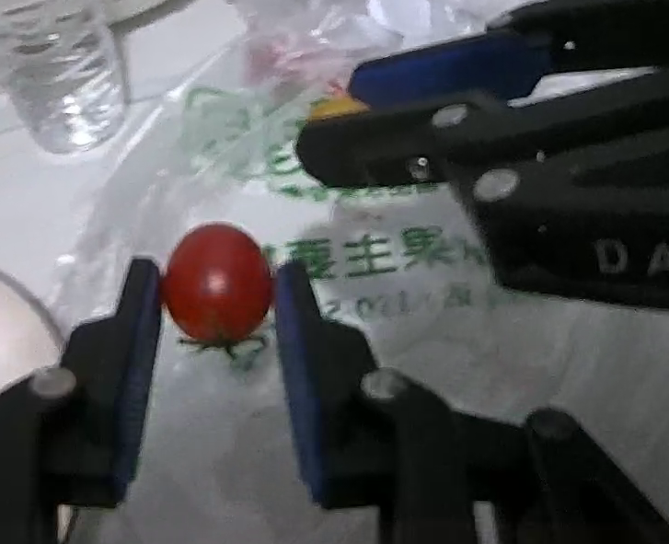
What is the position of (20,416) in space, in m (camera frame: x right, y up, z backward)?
(-0.042, -0.022, -0.068)

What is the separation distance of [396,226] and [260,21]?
0.127 m

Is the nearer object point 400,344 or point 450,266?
point 400,344

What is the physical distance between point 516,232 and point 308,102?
0.716 ft

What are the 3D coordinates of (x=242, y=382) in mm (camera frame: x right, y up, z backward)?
(-34, -43, -213)

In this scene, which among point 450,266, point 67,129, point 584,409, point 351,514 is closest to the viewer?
point 351,514

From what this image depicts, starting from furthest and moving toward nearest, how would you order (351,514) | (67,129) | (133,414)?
(67,129), (351,514), (133,414)

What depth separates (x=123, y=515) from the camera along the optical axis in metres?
0.178

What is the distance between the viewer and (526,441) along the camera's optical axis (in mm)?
81

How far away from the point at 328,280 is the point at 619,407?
13.7 cm

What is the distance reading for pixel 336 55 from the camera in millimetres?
253

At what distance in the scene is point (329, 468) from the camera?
78 mm

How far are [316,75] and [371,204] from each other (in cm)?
6.8

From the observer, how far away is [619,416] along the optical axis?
20.4 centimetres

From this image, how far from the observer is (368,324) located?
229mm

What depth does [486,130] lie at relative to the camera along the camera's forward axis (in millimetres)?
95

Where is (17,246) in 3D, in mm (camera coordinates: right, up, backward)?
(-151, 7, -243)

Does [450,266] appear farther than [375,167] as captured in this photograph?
Yes

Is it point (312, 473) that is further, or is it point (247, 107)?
point (247, 107)

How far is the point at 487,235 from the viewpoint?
0.272ft

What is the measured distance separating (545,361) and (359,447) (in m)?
0.162

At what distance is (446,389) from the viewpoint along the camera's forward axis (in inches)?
8.40

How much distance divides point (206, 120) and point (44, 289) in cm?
11.2
